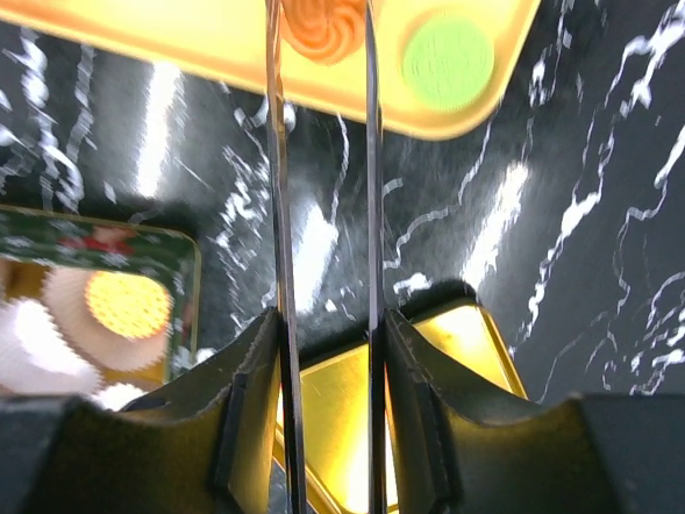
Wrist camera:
From where this photo was taken, how far away is pixel 330,183? In m, please. A rough figure will do.
=> ~0.25 metres.
Depth to pixel 129,99, please. In m, please. A rough figure will do.
=> ~0.23 metres.
Could you estimate how far pixel 204,494 is from the camera? In m, please. A rough figure will do.
=> ~0.06 metres.
Check which of pixel 234,390 and pixel 427,120 is farther from the camera.
=> Pixel 427,120.
What is the direct line distance between pixel 129,99 and pixel 234,390? In m, please. A rough figure will do.
=> ~0.20 metres.
